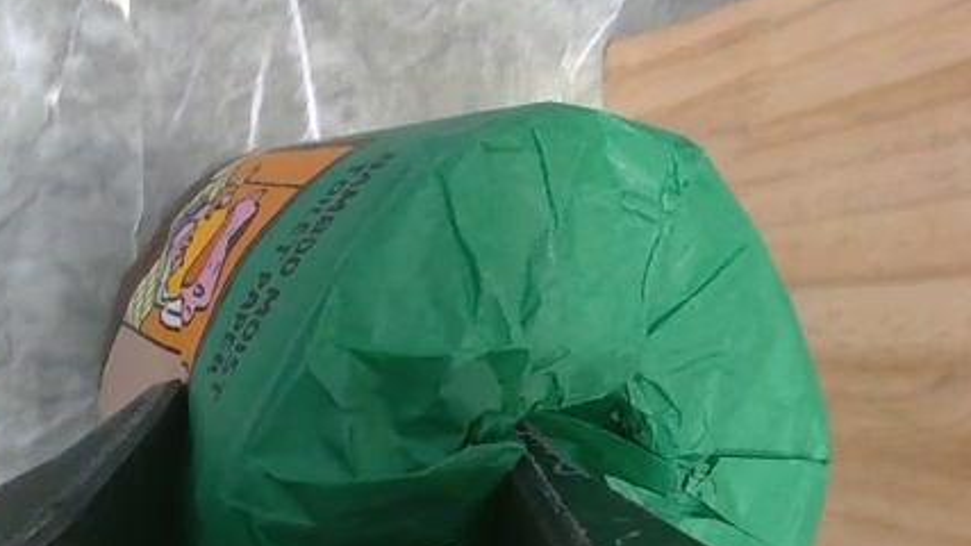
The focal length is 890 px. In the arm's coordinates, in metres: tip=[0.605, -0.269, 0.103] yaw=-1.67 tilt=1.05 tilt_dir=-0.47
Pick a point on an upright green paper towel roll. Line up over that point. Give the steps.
Upright green paper towel roll: pixel (485, 394)
Going straight down, the gripper lands at: (174, 396)
Offset right in the image ≈ -0.002 m
Offset up in the image ≈ 0.005 m
Image right, in the arm's axes = (cos(yaw), sin(yaw)) = (cos(-1.67), sin(-1.67)) = (-0.099, -0.995)
Image up, in the arm's axes = (-sin(yaw), cos(yaw)) = (0.995, -0.099)
Move = offset right · image right + offset up · image up = -0.002 · (-0.099, -0.995) + 0.005 · (0.995, -0.099) = (0.005, 0.001) m
New position = tip + move = (0.605, -0.269) + (0.005, 0.001) = (0.610, -0.268) m
Distance to move = √(0.005² + 0.001²) = 0.005 m
Lined up before moving (within 0.02 m)? 0.005 < 0.02, so yes
